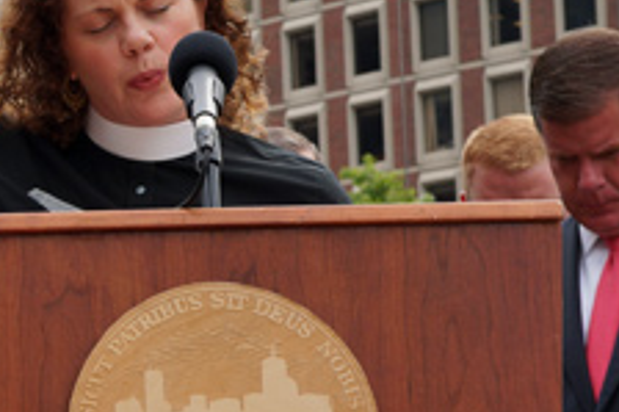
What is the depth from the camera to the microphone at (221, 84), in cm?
280.7
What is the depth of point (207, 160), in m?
2.593
